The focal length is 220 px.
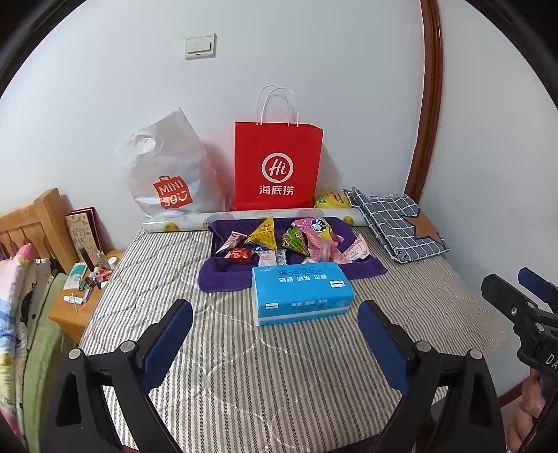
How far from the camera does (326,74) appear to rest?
0.48 m

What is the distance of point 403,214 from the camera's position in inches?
24.62

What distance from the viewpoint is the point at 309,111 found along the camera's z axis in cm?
55.3

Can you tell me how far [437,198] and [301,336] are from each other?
2.340ft

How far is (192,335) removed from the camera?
0.955 ft

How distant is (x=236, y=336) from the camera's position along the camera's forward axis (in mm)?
301

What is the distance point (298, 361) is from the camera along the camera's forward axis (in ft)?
0.89

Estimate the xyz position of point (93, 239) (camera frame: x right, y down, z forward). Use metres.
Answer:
(-0.708, -0.011, 0.608)

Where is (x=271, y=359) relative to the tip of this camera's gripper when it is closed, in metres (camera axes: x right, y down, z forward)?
(-0.006, 0.131, 0.141)

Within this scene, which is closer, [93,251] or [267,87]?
[267,87]

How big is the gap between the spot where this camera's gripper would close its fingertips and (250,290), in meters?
0.26

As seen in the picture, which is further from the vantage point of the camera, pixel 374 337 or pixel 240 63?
pixel 240 63

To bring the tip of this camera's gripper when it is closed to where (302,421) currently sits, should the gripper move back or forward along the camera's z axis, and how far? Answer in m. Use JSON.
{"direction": "forward", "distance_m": 0.062}

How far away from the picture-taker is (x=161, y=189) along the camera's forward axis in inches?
19.43

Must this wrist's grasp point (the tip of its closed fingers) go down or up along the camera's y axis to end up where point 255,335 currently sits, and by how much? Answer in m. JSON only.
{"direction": "down", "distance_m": 0.106}

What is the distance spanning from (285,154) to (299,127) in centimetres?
8.3

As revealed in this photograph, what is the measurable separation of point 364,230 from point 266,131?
0.40 meters

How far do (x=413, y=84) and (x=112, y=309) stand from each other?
108.7 centimetres

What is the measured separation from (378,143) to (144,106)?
0.78 metres

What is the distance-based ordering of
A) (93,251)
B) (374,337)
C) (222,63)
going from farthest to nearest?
(93,251)
(222,63)
(374,337)

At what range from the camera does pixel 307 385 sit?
23.8 centimetres

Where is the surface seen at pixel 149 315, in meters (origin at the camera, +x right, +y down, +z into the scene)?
(-0.220, 0.127, 0.312)

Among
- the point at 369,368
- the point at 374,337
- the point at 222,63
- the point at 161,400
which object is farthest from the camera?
the point at 222,63

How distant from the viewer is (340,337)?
0.30 metres

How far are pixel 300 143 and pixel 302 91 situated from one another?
0.19m

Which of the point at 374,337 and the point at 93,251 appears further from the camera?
the point at 93,251

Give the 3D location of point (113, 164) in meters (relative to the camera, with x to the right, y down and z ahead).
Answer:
(-0.546, -0.263, 0.533)
